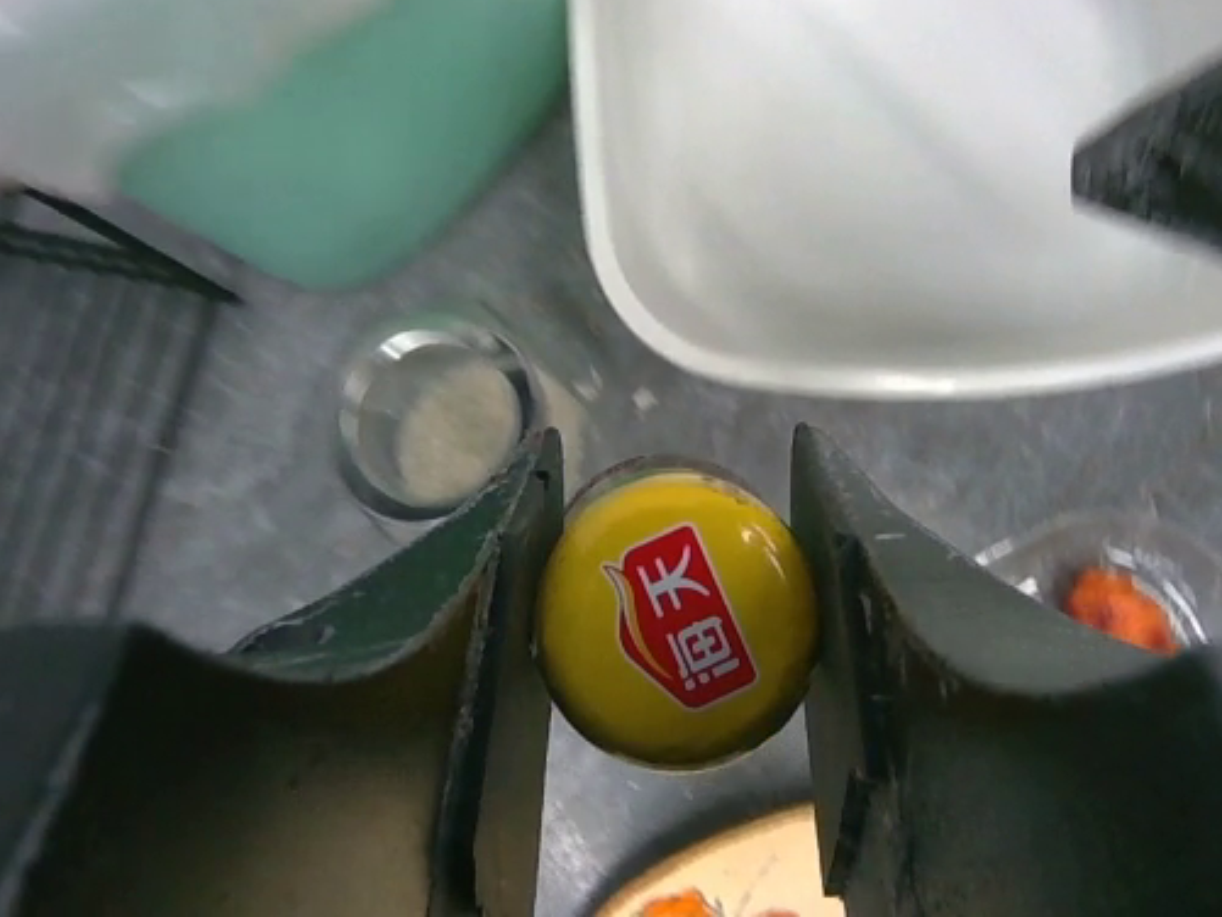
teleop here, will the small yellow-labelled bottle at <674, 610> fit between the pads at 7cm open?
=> yes
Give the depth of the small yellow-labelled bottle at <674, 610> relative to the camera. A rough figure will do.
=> about 0.11m
